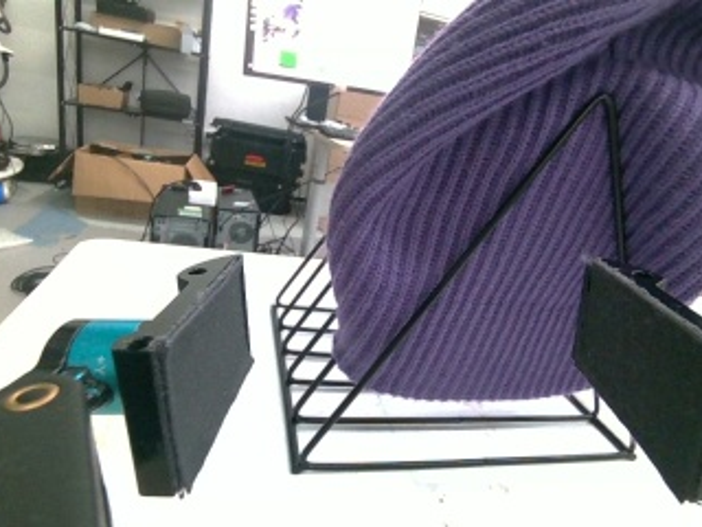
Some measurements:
Of the hat at (x=562, y=198) and pixel (x=132, y=356), which one is farther from the camera? -> the hat at (x=562, y=198)
Would you say pixel (x=619, y=429) is behind pixel (x=264, y=501), depth-wise, from the camera's view? Return a boolean. -> true
Let me check the distance from pixel (x=619, y=429) to the hat at (x=562, y=198). A rough figure will do. Say it as you would aloud. -> seven inches
Quick check: how far is pixel (x=306, y=34) from pixel (x=290, y=479)? A rough figure will do. Say it as you would aloud. -> sixty-six inches
Depth of pixel (x=413, y=242) from the viewer? A rough figure will do. Say it as you would aloud. -> eight inches
What's the distance to pixel (x=367, y=40) from the camera position? A rough figure will do. Say it as you would aloud. -> sixty-seven inches
Depth estimate for pixel (x=306, y=34), please. A rough figure will do. Say it as you would aloud. -> sixty-four inches
What's the camera depth reading for pixel (x=290, y=479)? A rough figure will do. Say it as you would aloud. -> eight inches
